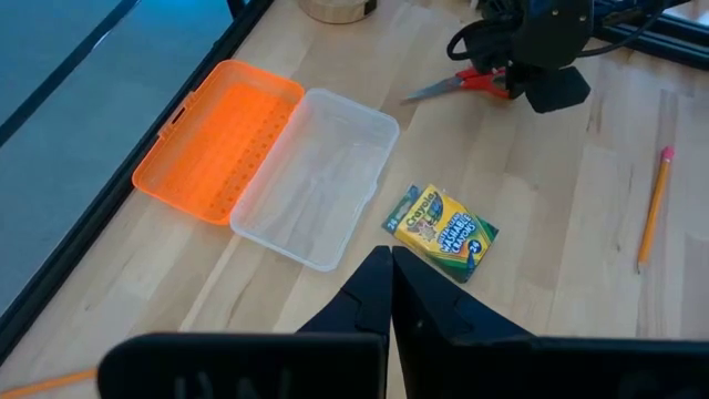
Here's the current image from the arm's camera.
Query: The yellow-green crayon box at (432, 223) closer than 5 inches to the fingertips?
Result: no
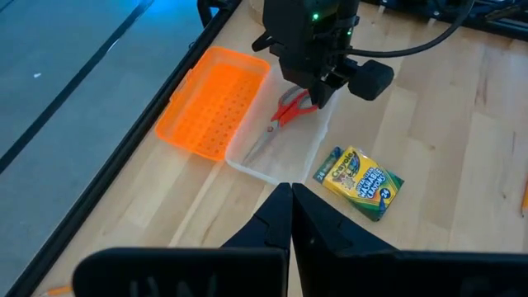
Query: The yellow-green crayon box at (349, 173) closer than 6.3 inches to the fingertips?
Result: no
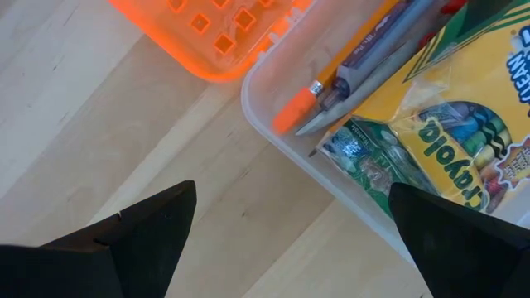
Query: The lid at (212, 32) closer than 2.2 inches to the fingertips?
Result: no
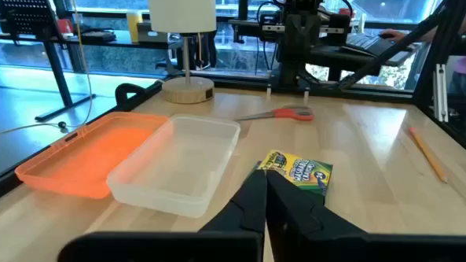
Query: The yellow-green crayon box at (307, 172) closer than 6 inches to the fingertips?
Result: no
